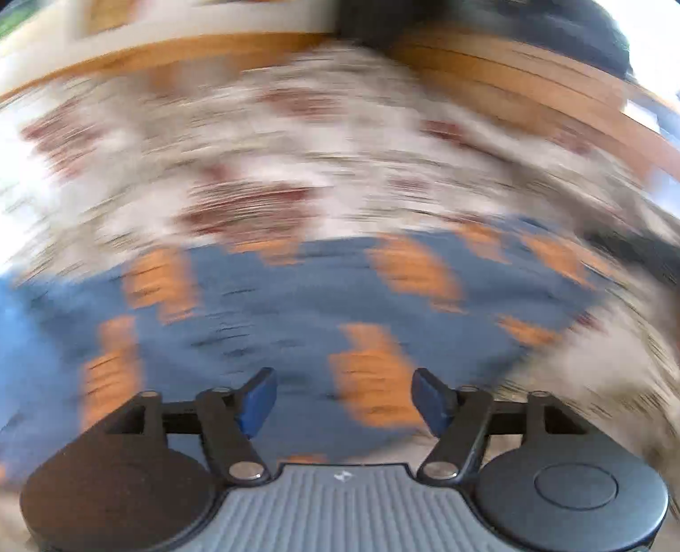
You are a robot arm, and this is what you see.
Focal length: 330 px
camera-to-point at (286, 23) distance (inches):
26.0
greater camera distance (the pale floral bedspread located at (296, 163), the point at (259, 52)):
point at (259, 52)
